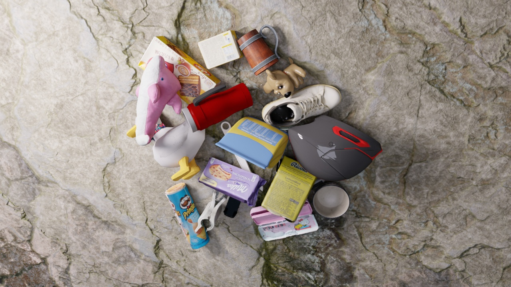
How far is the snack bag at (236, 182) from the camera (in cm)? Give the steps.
Opposite edges: (204, 168), (257, 193)
Physical size across the view: about 18.9 cm
Size in the image = sqrt((257 - 204)^2 + (193 - 168)^2) = 59 px
Focal length: about 370 px
Distance = focal length * physical size / size in the image = 370 * 18.9 / 59 = 118.5 cm
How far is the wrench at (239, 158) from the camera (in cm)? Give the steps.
Opposite edges: (224, 121), (260, 190)
Physical size across the view: about 25.7 cm
Size in the image = sqrt((260 - 224)^2 + (190 - 121)^2) = 78 px
Distance = focal length * physical size / size in the image = 370 * 25.7 / 78 = 121.9 cm
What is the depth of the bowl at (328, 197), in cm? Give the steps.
Opposite edges: (312, 200), (349, 200)
Physical size across the view: about 12.0 cm
Size in the image = 349 - 312 = 37 px
Distance = focal length * physical size / size in the image = 370 * 12.0 / 37 = 120.0 cm
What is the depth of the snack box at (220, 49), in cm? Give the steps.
Opposite edges: (202, 56), (237, 43)
Physical size across the view: about 11.0 cm
Size in the image = sqrt((237 - 202)^2 + (56 - 43)^2) = 37 px
Distance = focal length * physical size / size in the image = 370 * 11.0 / 37 = 110.0 cm
